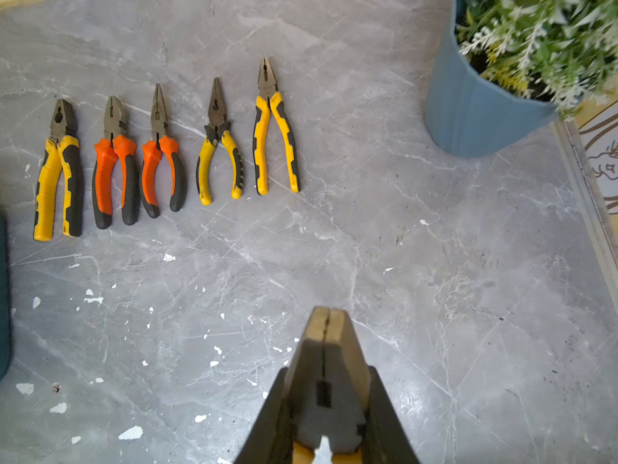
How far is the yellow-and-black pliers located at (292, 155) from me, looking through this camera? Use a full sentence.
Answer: Seen from the camera, the yellow-and-black pliers located at (292, 155) lies at a depth of 31.8 centimeters.
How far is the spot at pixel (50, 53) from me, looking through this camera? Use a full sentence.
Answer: Seen from the camera, the spot at pixel (50, 53) lies at a depth of 40.4 centimeters.
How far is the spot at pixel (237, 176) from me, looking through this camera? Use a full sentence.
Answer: Seen from the camera, the spot at pixel (237, 176) lies at a depth of 32.1 centimeters.
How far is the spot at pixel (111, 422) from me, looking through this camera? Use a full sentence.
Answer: Seen from the camera, the spot at pixel (111, 422) lies at a depth of 29.9 centimeters.
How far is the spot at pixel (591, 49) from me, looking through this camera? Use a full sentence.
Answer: Seen from the camera, the spot at pixel (591, 49) lies at a depth of 17.0 centimeters.
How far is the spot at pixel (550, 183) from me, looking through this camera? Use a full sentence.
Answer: Seen from the camera, the spot at pixel (550, 183) lies at a depth of 30.1 centimeters.
